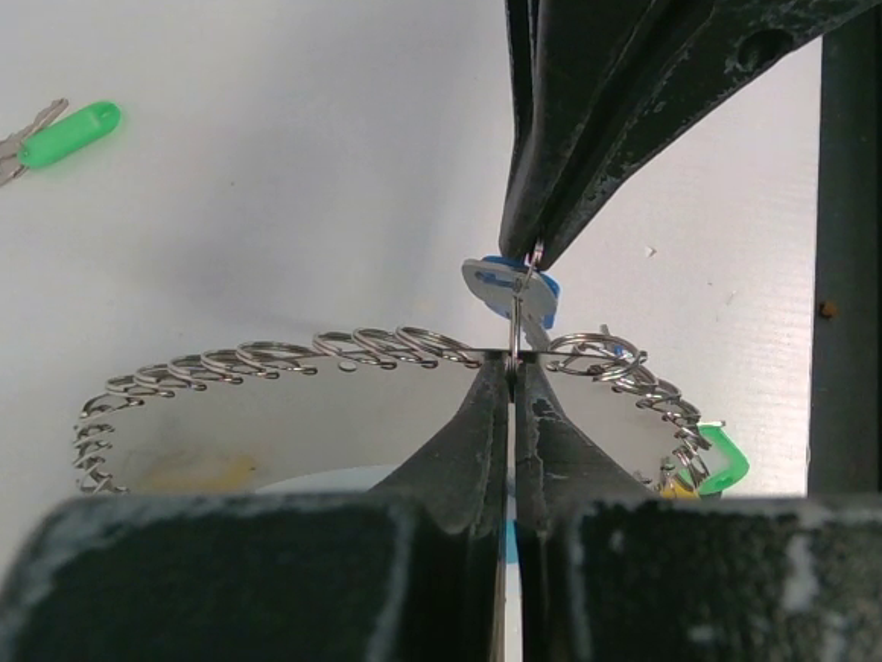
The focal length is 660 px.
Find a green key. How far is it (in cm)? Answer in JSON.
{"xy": [93, 120], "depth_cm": 30.7}
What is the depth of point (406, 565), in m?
0.034
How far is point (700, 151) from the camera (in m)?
0.300
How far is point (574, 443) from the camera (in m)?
0.096
